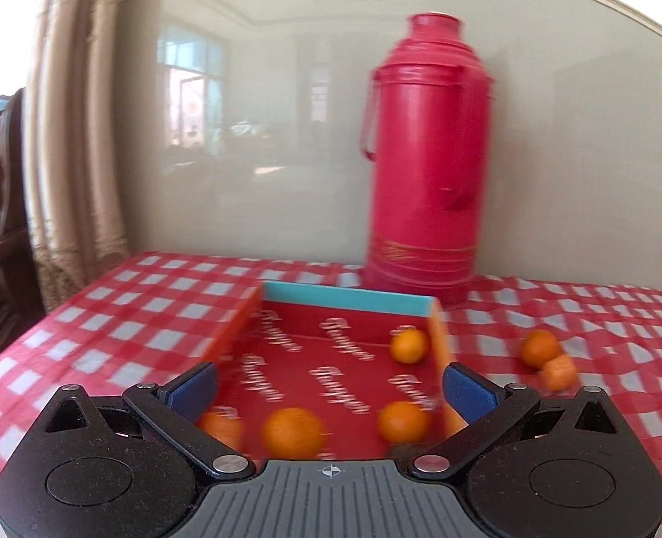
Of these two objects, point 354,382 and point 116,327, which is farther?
point 116,327

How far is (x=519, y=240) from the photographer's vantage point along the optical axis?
1.652 feet

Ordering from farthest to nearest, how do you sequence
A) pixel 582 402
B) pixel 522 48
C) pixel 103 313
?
pixel 522 48 → pixel 103 313 → pixel 582 402

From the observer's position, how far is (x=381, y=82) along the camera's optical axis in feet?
1.15

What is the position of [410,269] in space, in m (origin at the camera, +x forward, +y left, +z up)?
(0.391, -0.092, 0.000)

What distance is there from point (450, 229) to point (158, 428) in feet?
1.18

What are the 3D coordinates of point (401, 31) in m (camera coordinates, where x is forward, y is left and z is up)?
(0.421, -0.105, 0.361)

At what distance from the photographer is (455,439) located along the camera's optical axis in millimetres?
67

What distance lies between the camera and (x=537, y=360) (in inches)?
10.97

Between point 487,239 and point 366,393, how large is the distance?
0.36 meters

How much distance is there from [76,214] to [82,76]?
10.06 inches

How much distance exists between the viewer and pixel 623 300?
1.373ft

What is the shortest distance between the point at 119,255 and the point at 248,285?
1.035 ft

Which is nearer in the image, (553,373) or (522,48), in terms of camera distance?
(553,373)

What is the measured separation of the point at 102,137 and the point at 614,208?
913 millimetres

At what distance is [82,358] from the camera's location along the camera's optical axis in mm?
274

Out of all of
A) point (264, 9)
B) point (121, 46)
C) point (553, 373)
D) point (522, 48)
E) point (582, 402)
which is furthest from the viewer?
point (121, 46)

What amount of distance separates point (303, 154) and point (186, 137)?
213 mm

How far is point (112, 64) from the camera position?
0.44m

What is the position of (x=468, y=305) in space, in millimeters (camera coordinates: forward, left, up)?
(413, -175, -45)

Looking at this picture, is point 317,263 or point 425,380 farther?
point 317,263

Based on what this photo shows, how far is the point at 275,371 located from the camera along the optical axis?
0.29m

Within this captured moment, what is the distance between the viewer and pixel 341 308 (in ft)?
1.06
